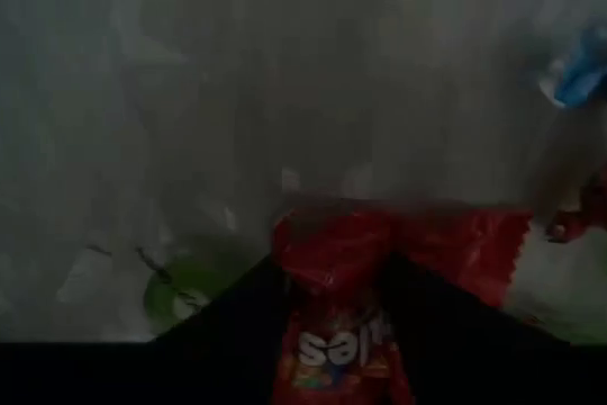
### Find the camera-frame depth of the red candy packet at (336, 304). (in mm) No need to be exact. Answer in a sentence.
I'd estimate 93mm.

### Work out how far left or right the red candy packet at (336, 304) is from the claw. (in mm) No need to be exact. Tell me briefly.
Estimate: 2mm to the left.

